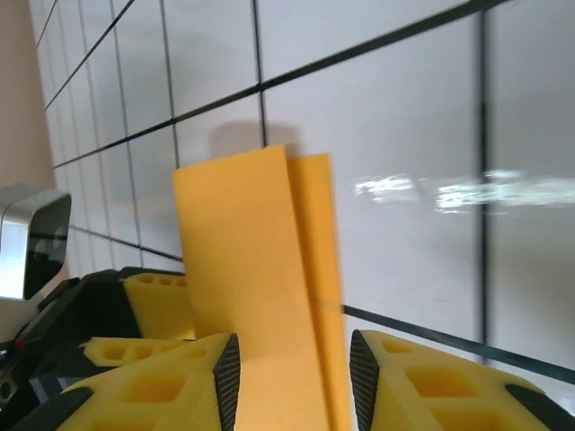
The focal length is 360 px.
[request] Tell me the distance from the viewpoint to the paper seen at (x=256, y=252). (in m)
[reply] 0.167 meters
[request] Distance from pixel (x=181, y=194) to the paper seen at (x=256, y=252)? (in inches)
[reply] 2.2 inches
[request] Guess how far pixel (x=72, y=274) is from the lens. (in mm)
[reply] 625 millimeters
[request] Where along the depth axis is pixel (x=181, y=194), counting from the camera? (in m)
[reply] 0.187 meters
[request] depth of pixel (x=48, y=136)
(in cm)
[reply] 64.2 centimeters
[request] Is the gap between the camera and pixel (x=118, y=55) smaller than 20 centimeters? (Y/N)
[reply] N
